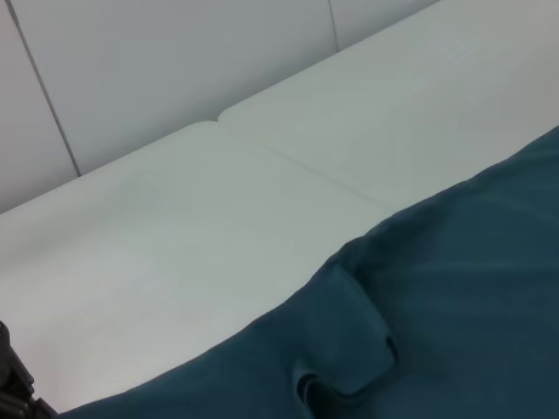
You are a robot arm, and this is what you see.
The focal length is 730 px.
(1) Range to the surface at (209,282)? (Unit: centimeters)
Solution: 62.6 cm
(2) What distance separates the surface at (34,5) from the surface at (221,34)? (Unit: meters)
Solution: 0.229 m
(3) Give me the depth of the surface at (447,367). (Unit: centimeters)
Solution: 49.1 cm
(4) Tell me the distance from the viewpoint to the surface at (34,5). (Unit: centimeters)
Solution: 75.5 cm
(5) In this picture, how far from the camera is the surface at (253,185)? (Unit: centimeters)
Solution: 74.5 cm
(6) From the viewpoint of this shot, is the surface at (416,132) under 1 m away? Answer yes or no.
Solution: Yes
